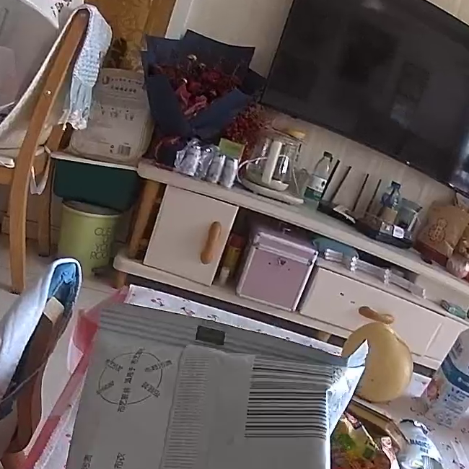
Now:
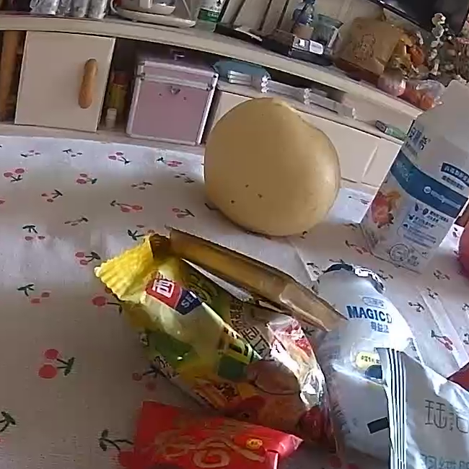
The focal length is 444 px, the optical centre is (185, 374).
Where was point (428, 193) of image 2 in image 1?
[460, 381]
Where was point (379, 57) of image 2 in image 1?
[450, 240]
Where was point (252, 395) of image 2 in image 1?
[372, 466]
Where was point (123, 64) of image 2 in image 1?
[241, 230]
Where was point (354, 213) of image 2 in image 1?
[417, 390]
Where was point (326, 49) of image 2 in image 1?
[406, 232]
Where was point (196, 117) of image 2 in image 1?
[295, 288]
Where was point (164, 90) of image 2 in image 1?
[273, 260]
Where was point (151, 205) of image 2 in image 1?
hidden
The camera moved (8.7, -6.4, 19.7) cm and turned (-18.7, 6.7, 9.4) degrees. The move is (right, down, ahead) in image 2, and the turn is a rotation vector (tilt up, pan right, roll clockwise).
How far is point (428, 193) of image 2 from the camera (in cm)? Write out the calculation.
Match in image 1: (460, 381)
Lens distortion: too large to triangulate
Depth by eye ~ 23.5 cm
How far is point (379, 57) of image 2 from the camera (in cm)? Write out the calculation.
Match in image 1: (450, 240)
Lens distortion: too large to triangulate
Depth by eye ~ 111.1 cm
